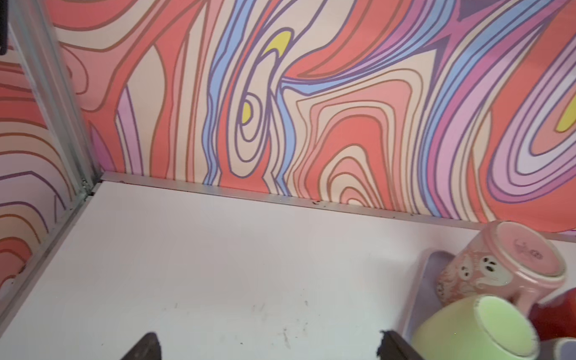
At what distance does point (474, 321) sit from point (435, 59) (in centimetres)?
30.5

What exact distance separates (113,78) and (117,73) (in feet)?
0.037

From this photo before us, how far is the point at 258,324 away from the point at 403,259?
9.76 inches

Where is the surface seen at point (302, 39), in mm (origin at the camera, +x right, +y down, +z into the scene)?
(18, -172, 380)

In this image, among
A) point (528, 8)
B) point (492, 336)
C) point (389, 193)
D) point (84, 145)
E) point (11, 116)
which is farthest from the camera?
point (389, 193)

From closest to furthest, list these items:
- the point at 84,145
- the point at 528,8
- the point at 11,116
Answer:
the point at 11,116
the point at 528,8
the point at 84,145

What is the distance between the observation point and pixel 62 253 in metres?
0.351

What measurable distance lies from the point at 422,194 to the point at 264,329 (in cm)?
37.0

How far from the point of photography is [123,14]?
13.87 inches

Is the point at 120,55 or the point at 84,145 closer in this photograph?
the point at 120,55

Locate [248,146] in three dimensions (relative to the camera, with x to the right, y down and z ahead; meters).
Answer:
(-0.066, -0.051, 0.470)

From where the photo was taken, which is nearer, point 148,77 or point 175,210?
point 148,77

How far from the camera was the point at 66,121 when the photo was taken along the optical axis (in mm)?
400

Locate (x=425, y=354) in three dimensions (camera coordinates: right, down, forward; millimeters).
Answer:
(152, 183, 321)

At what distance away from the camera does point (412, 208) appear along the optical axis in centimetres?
55.4

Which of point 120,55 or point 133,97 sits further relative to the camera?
point 133,97

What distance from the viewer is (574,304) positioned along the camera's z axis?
33.7cm

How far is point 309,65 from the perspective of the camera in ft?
1.311

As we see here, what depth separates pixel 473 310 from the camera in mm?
284

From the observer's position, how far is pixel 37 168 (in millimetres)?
381

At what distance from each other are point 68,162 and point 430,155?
59.3 centimetres

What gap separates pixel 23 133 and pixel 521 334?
60.4 cm

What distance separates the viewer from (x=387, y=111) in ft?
1.450
